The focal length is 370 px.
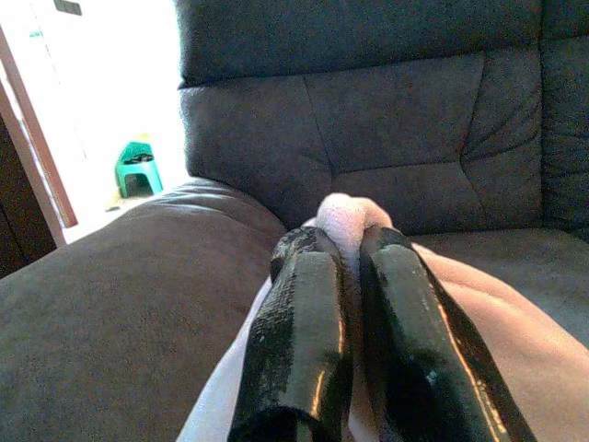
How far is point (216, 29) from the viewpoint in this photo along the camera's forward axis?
0.68 metres

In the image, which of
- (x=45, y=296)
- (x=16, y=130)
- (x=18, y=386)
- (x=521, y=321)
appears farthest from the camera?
(x=16, y=130)

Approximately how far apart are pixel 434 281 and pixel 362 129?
0.62m

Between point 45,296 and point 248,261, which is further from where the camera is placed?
point 248,261

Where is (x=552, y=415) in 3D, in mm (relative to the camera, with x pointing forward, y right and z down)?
(84, 59, 45)

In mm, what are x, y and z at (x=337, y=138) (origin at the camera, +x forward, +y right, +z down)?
(659, 77, -143)

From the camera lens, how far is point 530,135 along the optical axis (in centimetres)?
64.7

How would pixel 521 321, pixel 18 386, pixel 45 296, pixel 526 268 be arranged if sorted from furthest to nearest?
pixel 526 268
pixel 45 296
pixel 18 386
pixel 521 321

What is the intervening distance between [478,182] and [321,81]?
1.093ft

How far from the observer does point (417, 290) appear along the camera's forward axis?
6.4 centimetres

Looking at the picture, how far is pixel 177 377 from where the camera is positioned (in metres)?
0.30

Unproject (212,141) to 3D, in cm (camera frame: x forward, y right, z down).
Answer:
(69.3, -15.4, -14.6)

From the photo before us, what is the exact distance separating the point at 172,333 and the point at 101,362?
6.3 centimetres

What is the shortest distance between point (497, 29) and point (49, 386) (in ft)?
2.58

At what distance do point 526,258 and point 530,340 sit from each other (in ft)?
1.67

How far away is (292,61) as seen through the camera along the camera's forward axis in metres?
0.68

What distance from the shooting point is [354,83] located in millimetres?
664

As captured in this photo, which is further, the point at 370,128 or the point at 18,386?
the point at 370,128

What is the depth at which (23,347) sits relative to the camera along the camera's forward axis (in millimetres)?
280

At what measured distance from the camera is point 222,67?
2.298ft

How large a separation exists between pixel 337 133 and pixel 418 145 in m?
0.14

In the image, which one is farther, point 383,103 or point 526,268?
point 383,103

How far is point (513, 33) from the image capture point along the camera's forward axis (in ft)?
2.10
